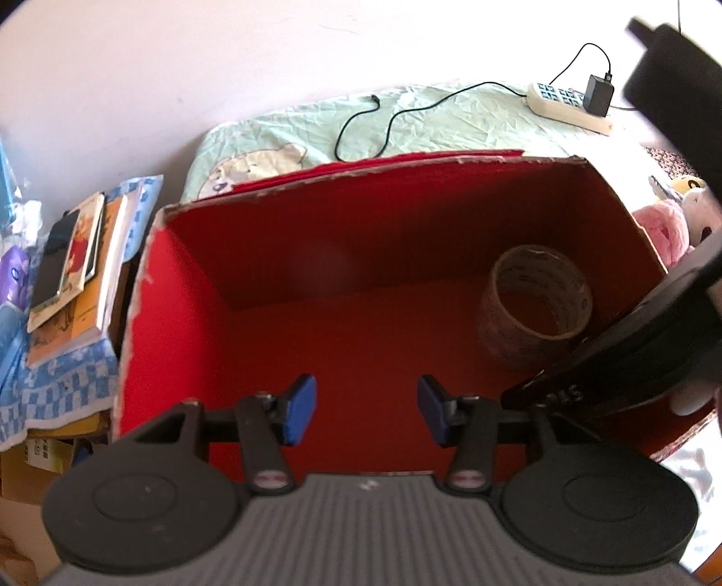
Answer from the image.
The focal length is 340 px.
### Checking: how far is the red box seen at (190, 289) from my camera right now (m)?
Approximately 0.201 metres.

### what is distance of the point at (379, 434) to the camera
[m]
0.219 metres or so.

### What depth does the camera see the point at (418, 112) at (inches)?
Maybe 17.8 inches.

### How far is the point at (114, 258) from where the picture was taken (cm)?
34.1 centimetres from the camera.

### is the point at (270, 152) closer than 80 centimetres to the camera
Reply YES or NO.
YES.

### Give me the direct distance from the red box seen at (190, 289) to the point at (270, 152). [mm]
Somewhere around 289 millimetres.

